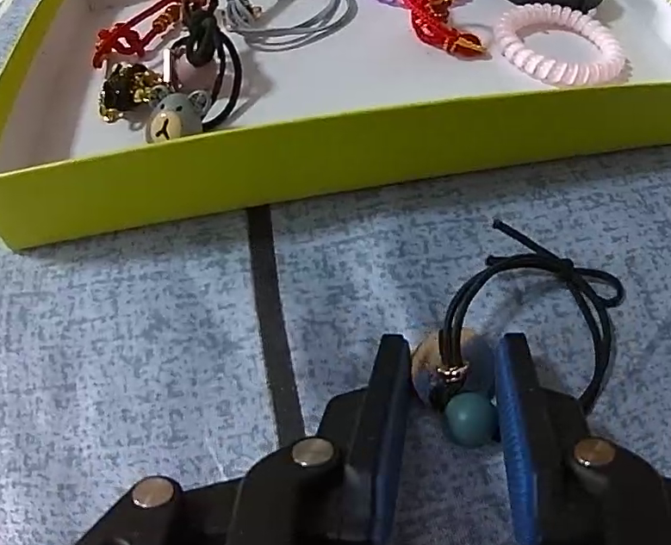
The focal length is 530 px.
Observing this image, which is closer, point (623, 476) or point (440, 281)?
point (623, 476)

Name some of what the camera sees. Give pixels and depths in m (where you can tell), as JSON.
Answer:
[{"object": "lime-green tray", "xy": [371, 148], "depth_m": 0.139}, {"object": "black elastic hair tie", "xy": [525, 302]}, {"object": "pink coil tie", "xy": [559, 46]}]

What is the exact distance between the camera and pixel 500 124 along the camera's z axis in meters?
0.138

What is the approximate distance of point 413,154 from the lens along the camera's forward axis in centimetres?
14.4

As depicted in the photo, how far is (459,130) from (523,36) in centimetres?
9.0

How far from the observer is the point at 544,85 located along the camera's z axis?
0.579ft

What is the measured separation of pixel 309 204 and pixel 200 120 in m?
0.046

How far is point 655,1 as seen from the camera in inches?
7.50

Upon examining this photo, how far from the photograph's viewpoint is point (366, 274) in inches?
5.56

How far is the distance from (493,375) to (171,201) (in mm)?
97

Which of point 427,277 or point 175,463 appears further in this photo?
point 427,277

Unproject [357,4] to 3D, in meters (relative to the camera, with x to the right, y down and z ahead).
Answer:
(0.005, -0.114, 0.208)

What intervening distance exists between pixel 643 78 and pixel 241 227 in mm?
167

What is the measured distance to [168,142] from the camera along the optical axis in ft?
0.411

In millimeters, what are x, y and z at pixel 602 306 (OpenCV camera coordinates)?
(72, 11, 132)

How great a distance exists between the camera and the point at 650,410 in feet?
0.380

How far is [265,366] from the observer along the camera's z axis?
13.1 cm

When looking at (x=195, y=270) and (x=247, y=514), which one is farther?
(x=195, y=270)
